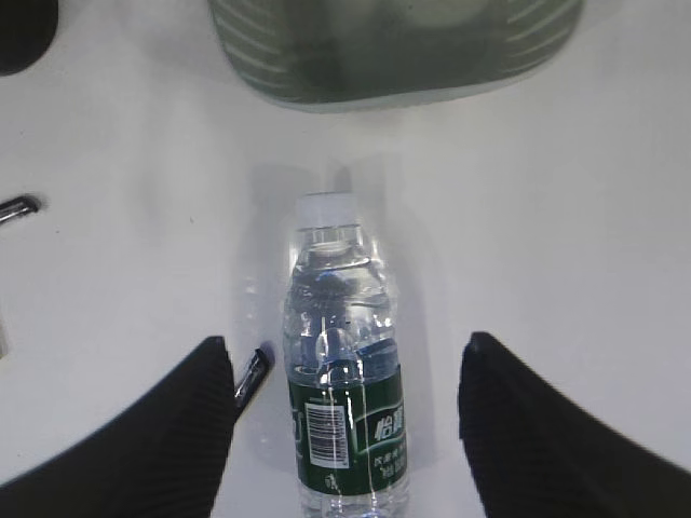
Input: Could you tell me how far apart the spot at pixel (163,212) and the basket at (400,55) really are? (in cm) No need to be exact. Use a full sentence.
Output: The spot at pixel (163,212) and the basket at (400,55) are 17 centimeters apart.
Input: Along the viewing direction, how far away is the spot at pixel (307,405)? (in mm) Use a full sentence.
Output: Seen from the camera, the spot at pixel (307,405) lies at a depth of 267 millimeters.
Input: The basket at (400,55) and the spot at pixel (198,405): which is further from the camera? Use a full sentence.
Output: In this photo, of the basket at (400,55) and the spot at pixel (198,405), the more distant one is the basket at (400,55).
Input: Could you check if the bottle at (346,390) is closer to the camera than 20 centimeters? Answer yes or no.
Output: no
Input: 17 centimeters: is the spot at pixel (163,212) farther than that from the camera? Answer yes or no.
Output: yes
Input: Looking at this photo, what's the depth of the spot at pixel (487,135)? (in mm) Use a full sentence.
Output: Looking through the camera, the spot at pixel (487,135) is about 297 millimeters away.
